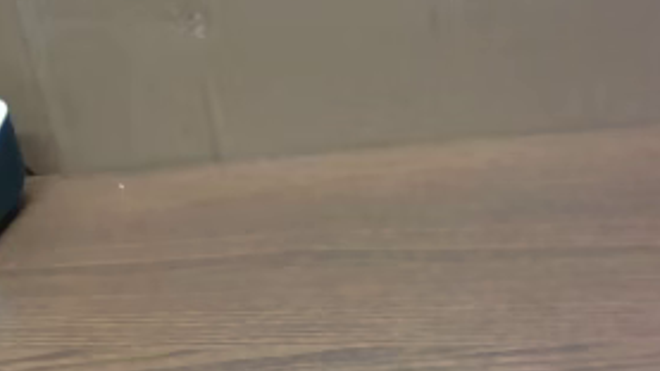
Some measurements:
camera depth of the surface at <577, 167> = 566 millimetres.
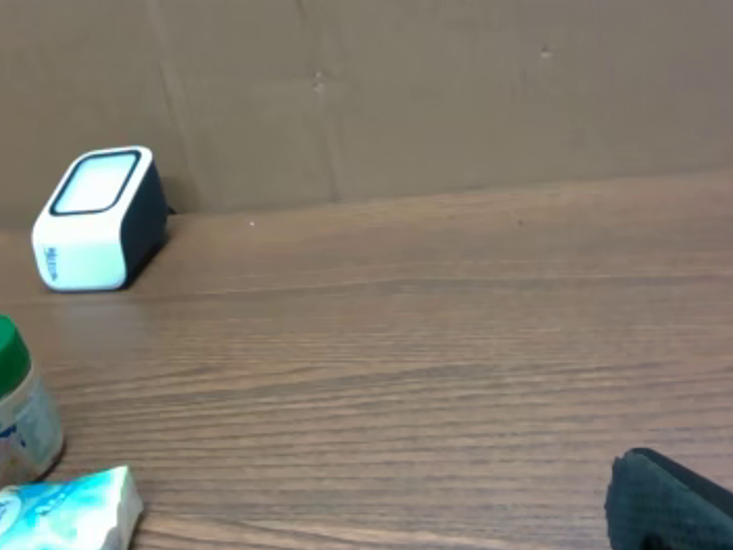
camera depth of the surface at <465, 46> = 565 millimetres.
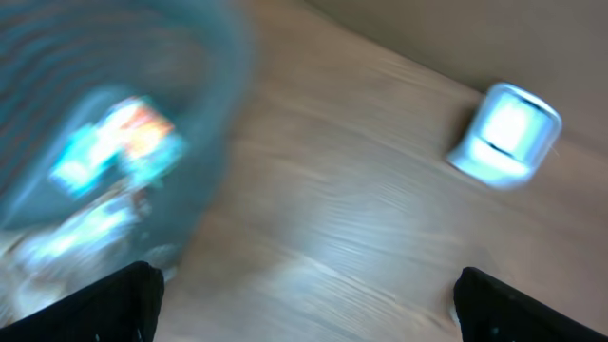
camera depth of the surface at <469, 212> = 494 millimetres.
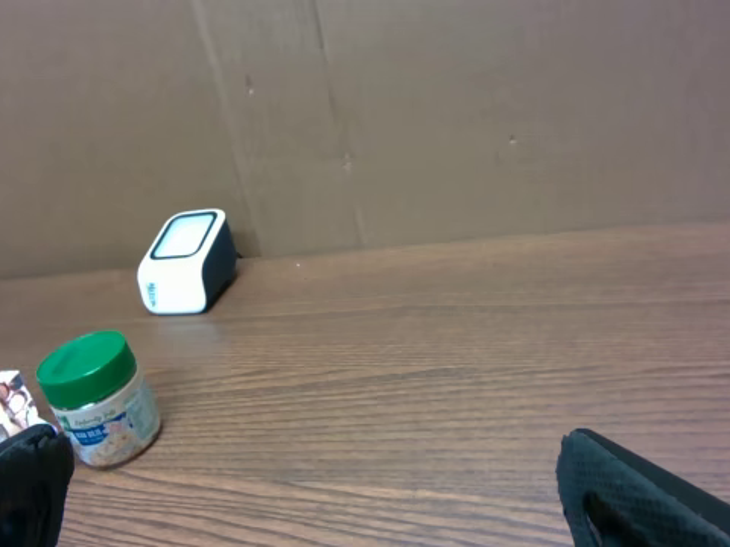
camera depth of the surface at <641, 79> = 514 millimetres.
